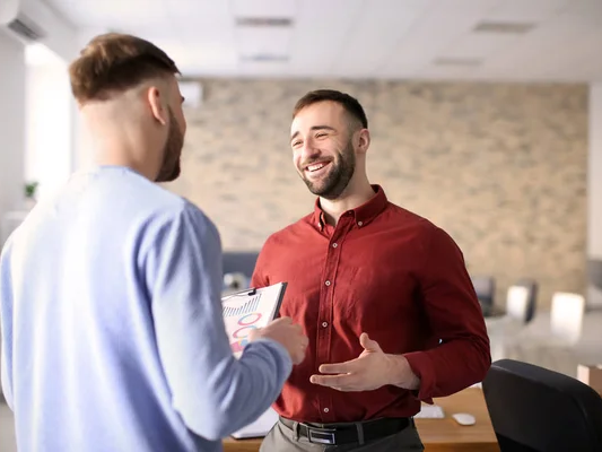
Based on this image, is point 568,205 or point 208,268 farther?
point 568,205

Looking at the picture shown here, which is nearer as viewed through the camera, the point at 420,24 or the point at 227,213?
the point at 420,24

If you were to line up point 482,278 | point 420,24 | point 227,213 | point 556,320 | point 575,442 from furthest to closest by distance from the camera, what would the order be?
point 227,213 > point 482,278 > point 420,24 > point 556,320 > point 575,442

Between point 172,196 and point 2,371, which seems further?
point 2,371

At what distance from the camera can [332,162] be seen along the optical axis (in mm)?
1705

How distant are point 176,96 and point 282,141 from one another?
371 inches

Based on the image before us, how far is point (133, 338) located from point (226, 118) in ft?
31.8

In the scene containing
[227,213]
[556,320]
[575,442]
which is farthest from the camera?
[227,213]

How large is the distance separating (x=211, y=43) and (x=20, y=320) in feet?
24.6

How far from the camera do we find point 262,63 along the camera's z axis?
9366 millimetres

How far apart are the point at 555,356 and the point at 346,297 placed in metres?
5.84

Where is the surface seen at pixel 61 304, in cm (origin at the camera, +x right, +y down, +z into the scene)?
(-40, 13, 108)

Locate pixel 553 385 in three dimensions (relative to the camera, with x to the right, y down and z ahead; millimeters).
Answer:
(665, 420, 1675)

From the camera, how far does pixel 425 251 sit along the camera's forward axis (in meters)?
1.64

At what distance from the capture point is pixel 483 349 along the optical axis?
1.58 meters

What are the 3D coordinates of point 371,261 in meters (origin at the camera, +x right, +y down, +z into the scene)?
(0.18, 0.09, 1.65)

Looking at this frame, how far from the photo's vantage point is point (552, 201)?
10737 millimetres

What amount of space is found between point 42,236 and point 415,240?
3.02 feet

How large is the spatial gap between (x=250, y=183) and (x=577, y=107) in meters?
5.63

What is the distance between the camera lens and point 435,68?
9529 mm

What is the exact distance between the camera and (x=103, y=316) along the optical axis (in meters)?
1.03

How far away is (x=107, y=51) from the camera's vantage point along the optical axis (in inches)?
42.1

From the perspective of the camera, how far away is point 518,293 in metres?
6.48
